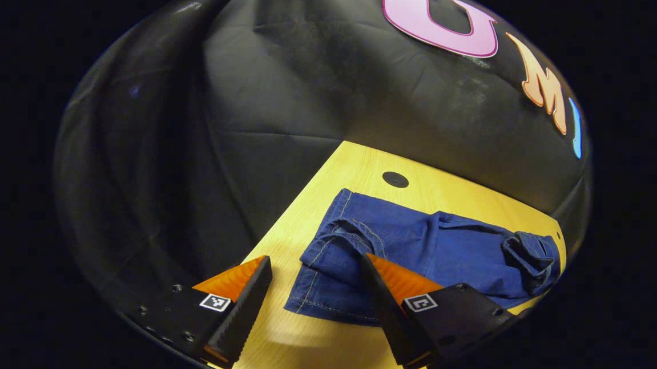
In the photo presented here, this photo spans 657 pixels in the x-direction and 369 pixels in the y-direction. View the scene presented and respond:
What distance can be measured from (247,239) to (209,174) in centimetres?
30.7

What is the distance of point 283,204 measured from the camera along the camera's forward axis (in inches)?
20.35

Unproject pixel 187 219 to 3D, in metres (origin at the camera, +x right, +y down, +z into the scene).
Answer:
(-0.368, 0.108, 0.366)

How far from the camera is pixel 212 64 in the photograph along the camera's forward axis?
10.41 inches

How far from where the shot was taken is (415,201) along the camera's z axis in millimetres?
287

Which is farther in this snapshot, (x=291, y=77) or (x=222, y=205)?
(x=222, y=205)

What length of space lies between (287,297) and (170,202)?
384mm

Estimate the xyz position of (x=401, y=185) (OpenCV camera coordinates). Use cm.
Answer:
(13.7, 0.3, 32.2)

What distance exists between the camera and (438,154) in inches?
15.33

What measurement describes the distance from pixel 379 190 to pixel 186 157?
417 millimetres

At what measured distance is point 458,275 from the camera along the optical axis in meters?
0.145

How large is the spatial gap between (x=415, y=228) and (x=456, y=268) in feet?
0.274

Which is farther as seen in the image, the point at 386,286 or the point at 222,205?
the point at 222,205

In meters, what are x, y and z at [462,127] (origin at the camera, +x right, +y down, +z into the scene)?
(0.311, -0.147, 0.320)

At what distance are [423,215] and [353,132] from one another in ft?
0.935

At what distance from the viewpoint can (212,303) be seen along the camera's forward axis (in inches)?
2.19

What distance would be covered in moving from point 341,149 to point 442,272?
0.345 metres

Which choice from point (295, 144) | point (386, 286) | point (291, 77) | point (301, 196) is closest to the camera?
point (386, 286)

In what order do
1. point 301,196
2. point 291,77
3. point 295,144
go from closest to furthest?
point 301,196 < point 291,77 < point 295,144

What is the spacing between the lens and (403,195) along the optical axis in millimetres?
297

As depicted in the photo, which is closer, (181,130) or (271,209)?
(181,130)

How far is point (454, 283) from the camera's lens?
136 millimetres

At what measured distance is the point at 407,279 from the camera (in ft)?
0.318
